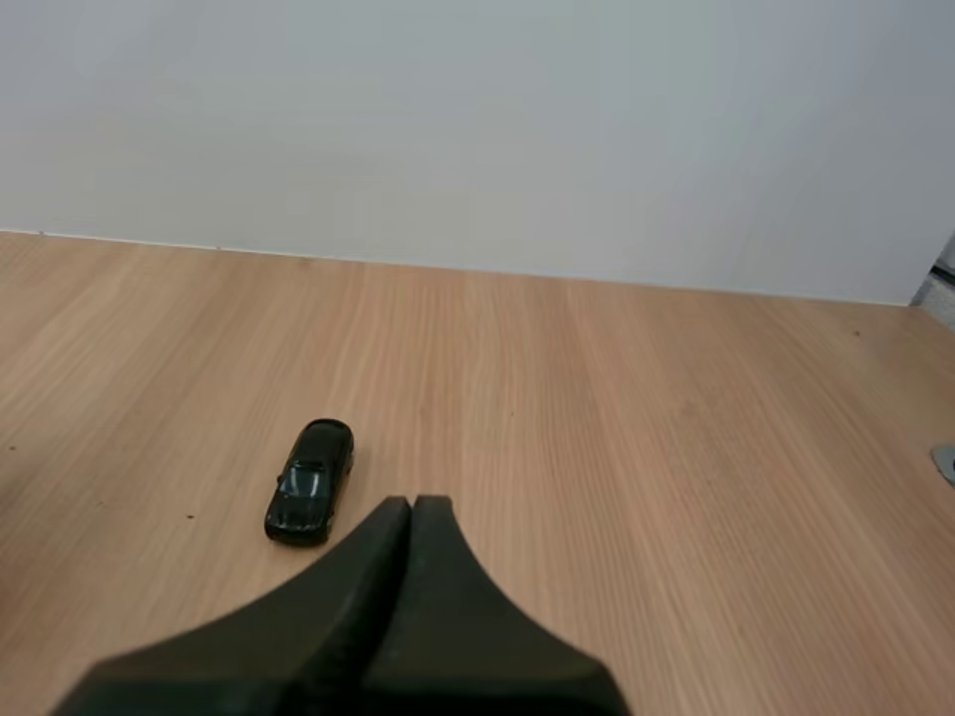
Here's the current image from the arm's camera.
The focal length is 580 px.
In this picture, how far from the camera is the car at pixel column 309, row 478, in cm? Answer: 26.0
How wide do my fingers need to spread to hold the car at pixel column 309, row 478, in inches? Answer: 1.1
